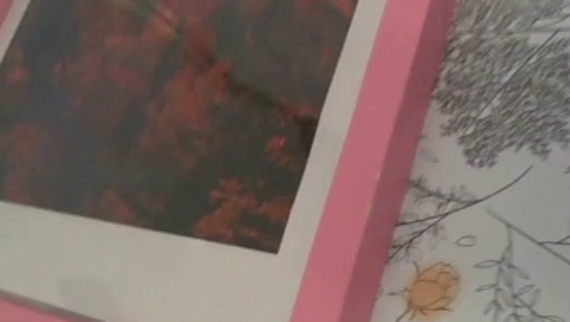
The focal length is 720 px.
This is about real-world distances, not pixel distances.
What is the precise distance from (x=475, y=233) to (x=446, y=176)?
0.086ft

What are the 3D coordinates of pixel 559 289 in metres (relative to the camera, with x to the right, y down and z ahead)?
(0.089, 0.042, 0.224)

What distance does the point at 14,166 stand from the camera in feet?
1.350

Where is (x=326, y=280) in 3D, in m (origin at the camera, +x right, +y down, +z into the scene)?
(0.015, 0.043, 0.256)

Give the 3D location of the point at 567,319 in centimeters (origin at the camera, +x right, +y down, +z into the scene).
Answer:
(9.0, 5.0, 21.9)

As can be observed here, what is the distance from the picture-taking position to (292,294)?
10.68 inches

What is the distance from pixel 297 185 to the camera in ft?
0.958

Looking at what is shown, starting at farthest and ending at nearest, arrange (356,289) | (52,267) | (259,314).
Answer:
(52,267), (259,314), (356,289)

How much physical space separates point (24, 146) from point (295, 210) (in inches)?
7.71

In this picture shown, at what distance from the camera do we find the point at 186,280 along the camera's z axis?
0.305 m

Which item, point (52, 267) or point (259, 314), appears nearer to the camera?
point (259, 314)

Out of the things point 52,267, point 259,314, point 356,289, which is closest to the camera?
point 356,289

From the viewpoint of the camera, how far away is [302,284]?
262 millimetres

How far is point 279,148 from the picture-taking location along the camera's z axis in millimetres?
305

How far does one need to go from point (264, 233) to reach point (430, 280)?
0.073 metres

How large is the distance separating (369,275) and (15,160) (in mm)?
238

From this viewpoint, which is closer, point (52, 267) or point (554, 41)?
point (554, 41)

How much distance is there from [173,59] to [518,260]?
0.206m

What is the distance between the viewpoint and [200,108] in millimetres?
343

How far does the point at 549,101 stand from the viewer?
252mm

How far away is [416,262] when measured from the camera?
0.849ft

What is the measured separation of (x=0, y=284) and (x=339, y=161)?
0.201 m
